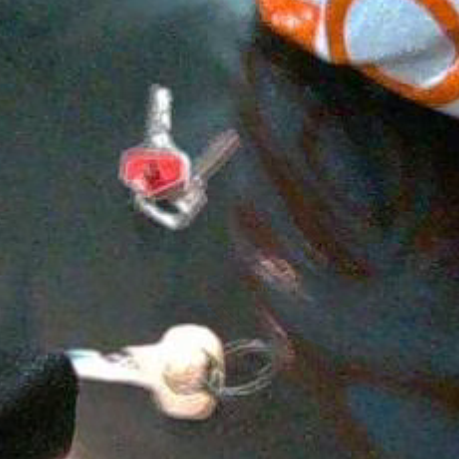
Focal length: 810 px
Q1. Keeping the camera still, which direction would the red-tagged key have to move to be centred left-to-right in the image? Answer left or right. Format: JSON
A1. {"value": "right"}

Q2. Is the red-tagged key over 2 inches across? Format: JSON
A2. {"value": false}

